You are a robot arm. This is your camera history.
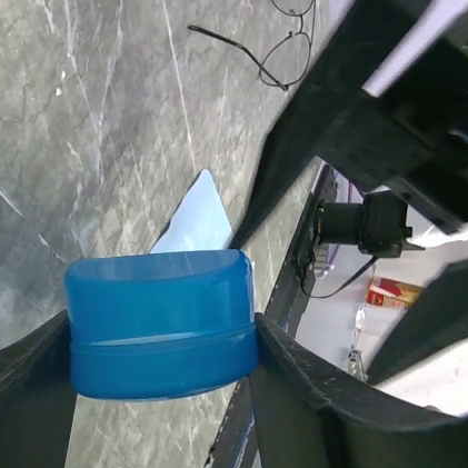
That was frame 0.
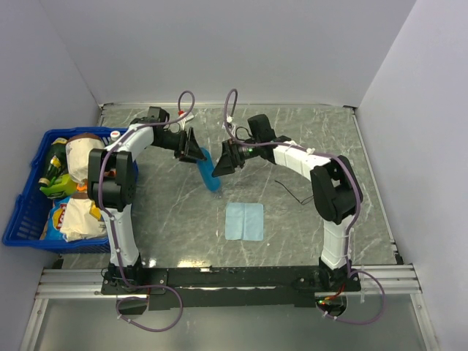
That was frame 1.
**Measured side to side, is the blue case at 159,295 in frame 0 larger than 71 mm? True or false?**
False

